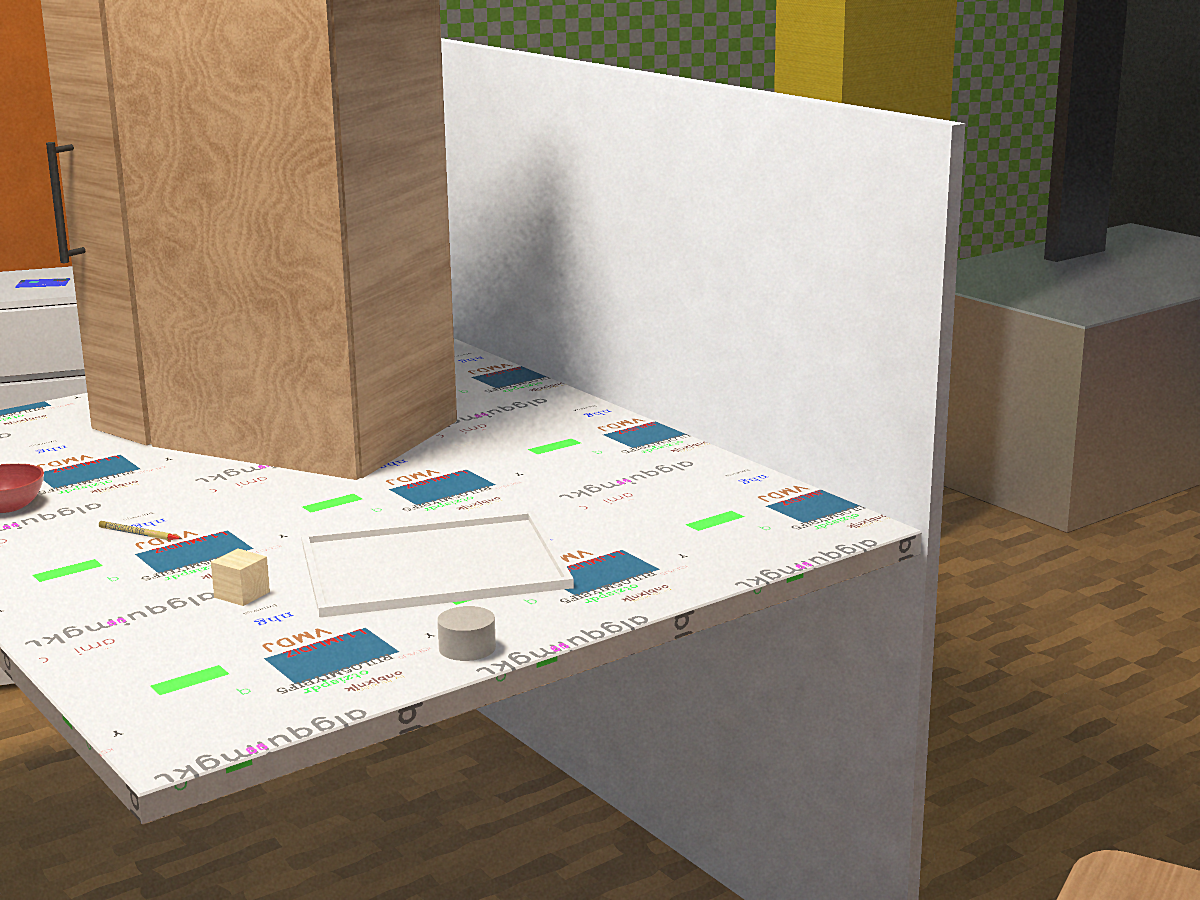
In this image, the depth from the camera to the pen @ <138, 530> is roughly 195 cm.
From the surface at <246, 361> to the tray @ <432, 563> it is 44 cm.
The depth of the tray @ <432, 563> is 186 cm.
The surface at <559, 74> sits 232 cm from the camera.
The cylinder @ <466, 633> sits 164 cm from the camera.
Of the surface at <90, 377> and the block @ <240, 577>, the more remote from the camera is the surface at <90, 377>.
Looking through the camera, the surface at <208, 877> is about 244 cm away.
